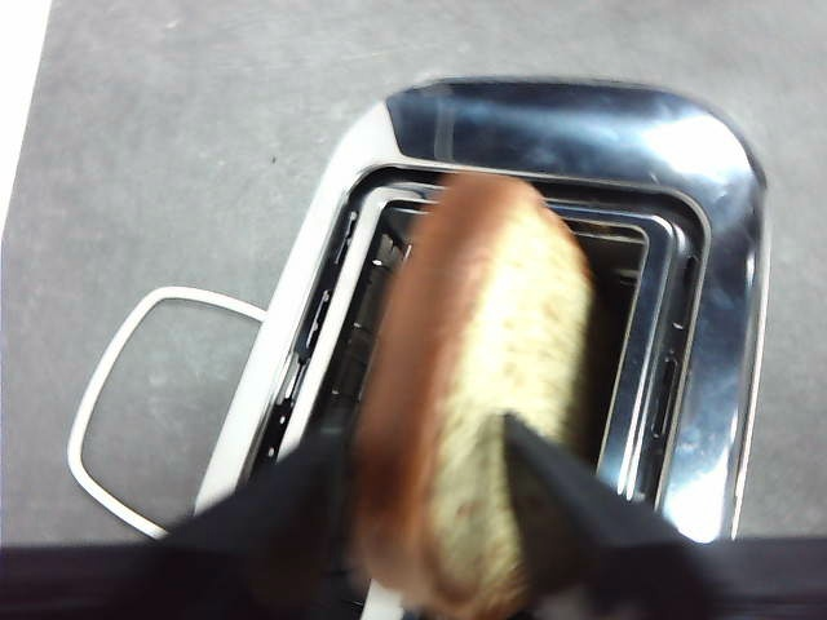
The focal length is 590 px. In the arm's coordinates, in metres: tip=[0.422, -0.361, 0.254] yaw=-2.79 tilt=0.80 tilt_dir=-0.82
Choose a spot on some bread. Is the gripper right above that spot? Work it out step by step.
Bread: pixel (483, 336)
Spot straight below the gripper: (428, 451)
Gap right in the picture ≈ 0.012 m
Gap up in the picture ≈ 0.024 m
Picture right, in the arm's axes = (cos(yaw), sin(yaw)) = (cos(-2.79), sin(-2.79)) = (-0.939, -0.344)
Picture up, in the arm's axes = (-sin(yaw), cos(yaw)) = (0.344, -0.939)
Move = gap right * picture right + gap up * picture up = 0.012 * (-0.939, -0.344) + 0.024 * (0.344, -0.939) = (-0.003, -0.027) m
Target = tip + move = (0.422, -0.361) + (-0.003, -0.027) = (0.419, -0.388) m
Distance to move = sqrt((-0.003)^2 + (-0.027)^2) = 0.027 m
Lined up (within 0.02 m)? 0.027 >= 0.02, so no
